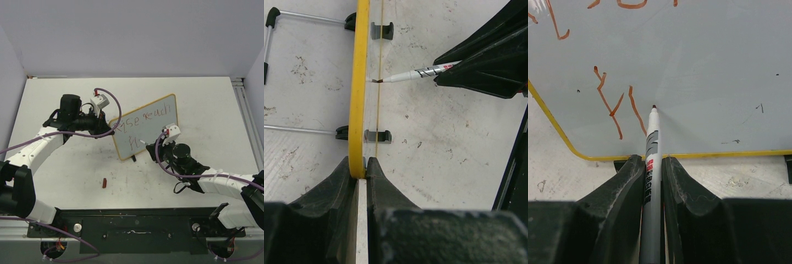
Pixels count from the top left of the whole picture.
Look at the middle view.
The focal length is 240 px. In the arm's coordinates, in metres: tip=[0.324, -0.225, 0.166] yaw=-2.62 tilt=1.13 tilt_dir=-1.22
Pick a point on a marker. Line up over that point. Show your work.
Marker: at (416, 73)
Going straight down, the gripper lands at: (324, 174)
Gap right in the picture ≈ 0.074 m
Gap up in the picture ≈ 0.098 m
Picture right, in the arm's axes = (cos(yaw), sin(yaw)) = (cos(-2.62), sin(-2.62)) = (-0.867, -0.498)
Picture up, in the arm's axes = (-sin(yaw), cos(yaw)) = (0.498, -0.867)
Move = gap right × picture right + gap up × picture up = 0.074 × (-0.867, -0.498) + 0.098 × (0.498, -0.867) = (-0.015, -0.122) m
New position = tip + move = (0.324, -0.225) + (-0.015, -0.122) = (0.309, -0.347) m
Distance to move = √((-0.015)² + (-0.122)²) = 0.123 m
Lined up before moving (within 0.02 m)? 0.123 ≥ 0.02, so no
